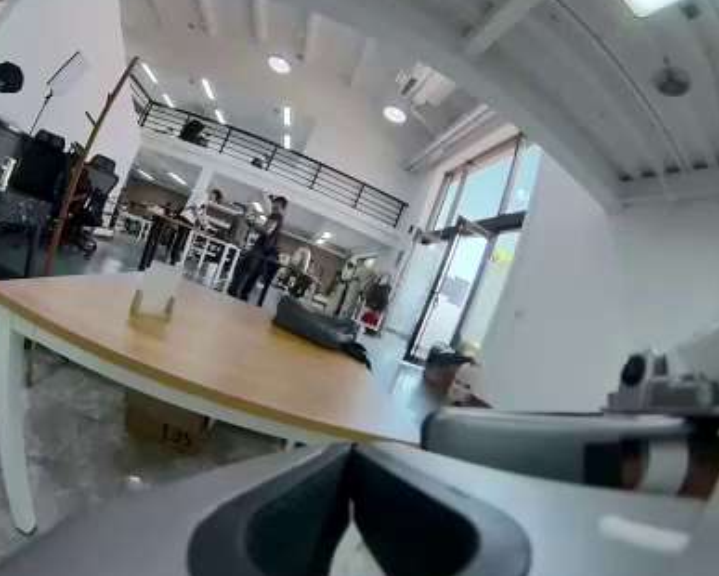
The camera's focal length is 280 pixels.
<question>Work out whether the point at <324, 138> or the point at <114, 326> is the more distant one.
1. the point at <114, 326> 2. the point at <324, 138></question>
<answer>2. the point at <324, 138></answer>
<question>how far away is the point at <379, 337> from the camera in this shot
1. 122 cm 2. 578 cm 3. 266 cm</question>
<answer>2. 578 cm</answer>
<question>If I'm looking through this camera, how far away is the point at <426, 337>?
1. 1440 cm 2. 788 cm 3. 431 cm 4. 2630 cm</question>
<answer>3. 431 cm</answer>
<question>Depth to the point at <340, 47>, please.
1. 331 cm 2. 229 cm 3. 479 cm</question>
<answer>3. 479 cm</answer>
